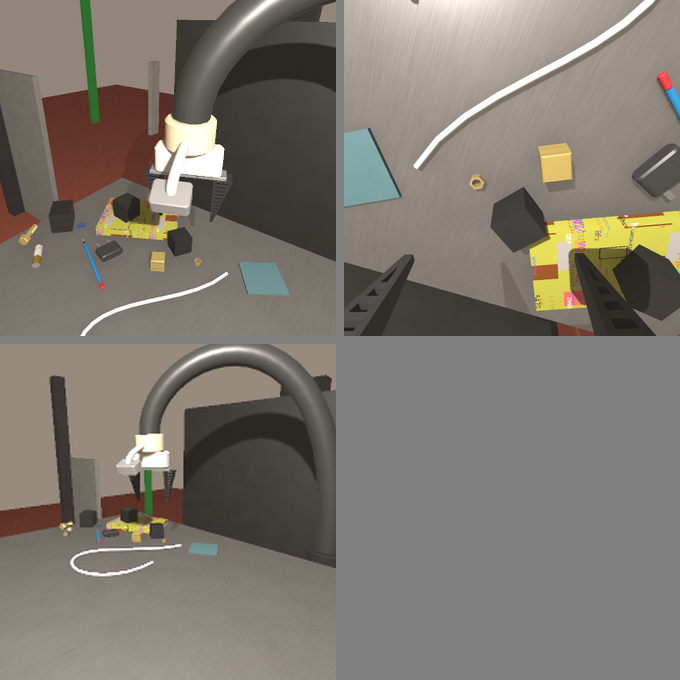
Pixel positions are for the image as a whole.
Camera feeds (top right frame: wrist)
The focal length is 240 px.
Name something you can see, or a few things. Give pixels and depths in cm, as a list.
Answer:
- cube (555, 162): 19.9 cm
- book (608, 250): 25.0 cm
- tile (349, 168): 22.9 cm
- plug (664, 171): 21.2 cm
- nut (475, 184): 23.6 cm
- block (518, 220): 21.2 cm

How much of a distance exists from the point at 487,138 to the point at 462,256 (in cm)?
15.1

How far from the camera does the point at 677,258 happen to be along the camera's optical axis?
254mm

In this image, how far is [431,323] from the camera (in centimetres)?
53.7

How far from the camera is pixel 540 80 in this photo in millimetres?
196

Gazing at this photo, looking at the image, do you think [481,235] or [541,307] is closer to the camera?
[481,235]

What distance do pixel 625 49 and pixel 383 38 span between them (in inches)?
7.37

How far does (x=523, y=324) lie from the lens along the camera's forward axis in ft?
2.040

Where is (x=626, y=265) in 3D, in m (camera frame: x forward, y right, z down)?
(0.247, 0.120, 0.102)

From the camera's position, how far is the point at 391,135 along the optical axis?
8.58 inches

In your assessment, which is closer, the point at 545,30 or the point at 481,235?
the point at 545,30

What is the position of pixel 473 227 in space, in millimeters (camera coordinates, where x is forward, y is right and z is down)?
(263, -42, 66)

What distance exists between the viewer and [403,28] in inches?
7.12

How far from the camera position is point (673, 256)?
0.827 ft

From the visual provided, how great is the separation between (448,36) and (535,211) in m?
0.166

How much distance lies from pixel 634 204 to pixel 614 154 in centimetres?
6.4

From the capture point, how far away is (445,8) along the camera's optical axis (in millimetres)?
175

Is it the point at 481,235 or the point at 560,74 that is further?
the point at 481,235
